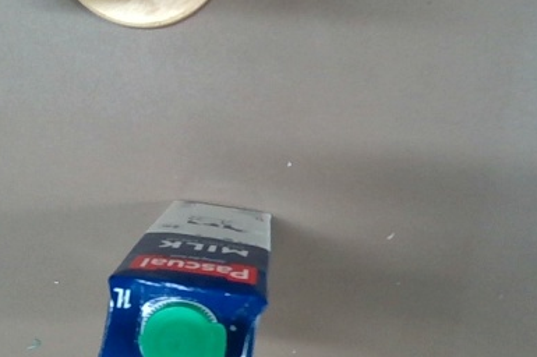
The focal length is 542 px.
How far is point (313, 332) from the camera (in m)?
0.436
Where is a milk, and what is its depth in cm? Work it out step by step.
Location: (183, 345)
Endpoints: (107, 317), (253, 337)
Span in the image = √((253 − 107)² + (337 − 317)²) = 147 px
True span ≈ 6.3 cm
Depth = focal length × true span ÷ span in the image = 542 × 6.3 ÷ 147 = 23.2 cm
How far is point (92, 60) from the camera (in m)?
0.393
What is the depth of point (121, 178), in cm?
41.1
